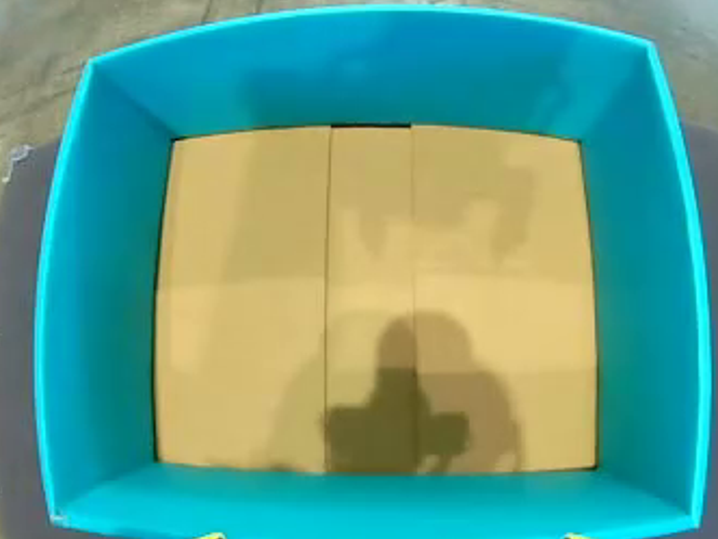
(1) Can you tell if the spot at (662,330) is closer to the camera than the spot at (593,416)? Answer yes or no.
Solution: Yes
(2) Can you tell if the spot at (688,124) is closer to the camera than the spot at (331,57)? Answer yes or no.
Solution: No
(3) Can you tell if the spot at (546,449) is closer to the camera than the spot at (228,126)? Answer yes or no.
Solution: Yes
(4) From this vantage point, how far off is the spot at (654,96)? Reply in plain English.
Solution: Its depth is about 8.9 inches.
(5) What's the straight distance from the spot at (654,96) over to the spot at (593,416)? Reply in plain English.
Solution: approx 9.5 inches
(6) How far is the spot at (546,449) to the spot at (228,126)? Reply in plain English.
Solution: Just about 14.6 inches.
